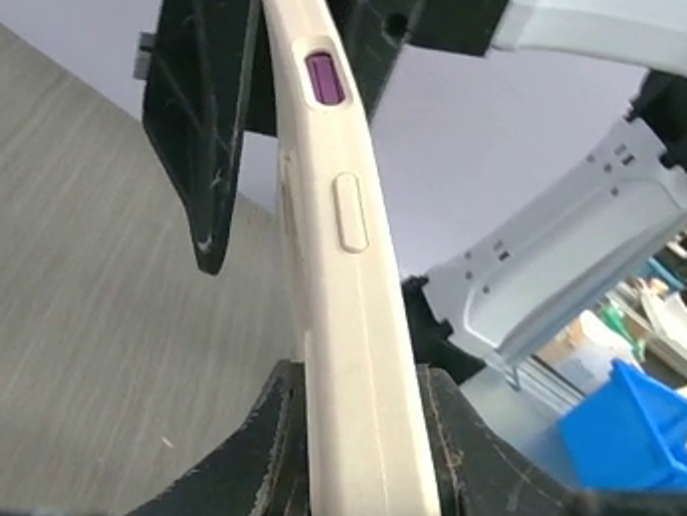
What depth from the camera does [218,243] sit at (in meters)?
0.221

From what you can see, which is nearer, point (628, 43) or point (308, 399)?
point (308, 399)

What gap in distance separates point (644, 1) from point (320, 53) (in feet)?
0.979

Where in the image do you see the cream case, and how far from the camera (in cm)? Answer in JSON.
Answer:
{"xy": [350, 319], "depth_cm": 9.7}

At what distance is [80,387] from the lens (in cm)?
50.5

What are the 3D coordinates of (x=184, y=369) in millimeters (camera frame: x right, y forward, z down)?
(-116, 580, 81)

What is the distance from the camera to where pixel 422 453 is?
0.275 ft

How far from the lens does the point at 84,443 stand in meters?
0.477

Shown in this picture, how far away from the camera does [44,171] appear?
0.633m

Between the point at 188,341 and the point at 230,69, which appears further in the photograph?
the point at 188,341

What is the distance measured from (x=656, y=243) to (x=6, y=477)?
0.424 metres

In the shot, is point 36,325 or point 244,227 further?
point 244,227

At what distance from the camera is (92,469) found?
46.8cm

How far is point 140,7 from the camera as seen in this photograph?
0.772m

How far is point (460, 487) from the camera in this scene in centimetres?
8.7

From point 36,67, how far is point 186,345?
314 mm

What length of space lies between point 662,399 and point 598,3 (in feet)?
2.258

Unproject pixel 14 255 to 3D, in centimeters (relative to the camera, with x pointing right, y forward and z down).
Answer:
(-22.3, 54.7, -0.2)
